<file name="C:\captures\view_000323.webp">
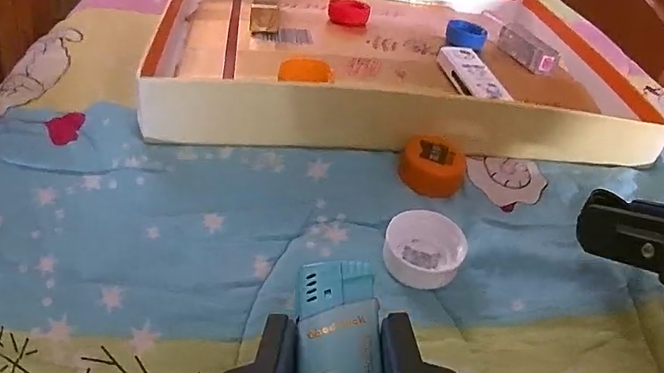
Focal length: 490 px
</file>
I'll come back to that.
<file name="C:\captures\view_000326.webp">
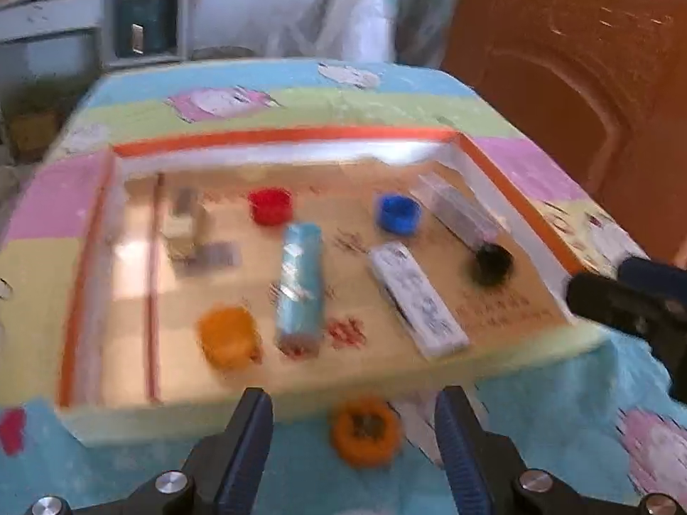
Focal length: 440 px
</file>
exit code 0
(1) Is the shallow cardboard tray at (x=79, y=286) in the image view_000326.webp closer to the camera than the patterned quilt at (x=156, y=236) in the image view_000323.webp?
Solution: No.
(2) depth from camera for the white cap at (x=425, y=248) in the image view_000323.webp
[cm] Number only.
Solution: 17.4
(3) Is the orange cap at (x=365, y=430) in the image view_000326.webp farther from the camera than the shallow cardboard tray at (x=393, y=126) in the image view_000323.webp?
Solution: No.
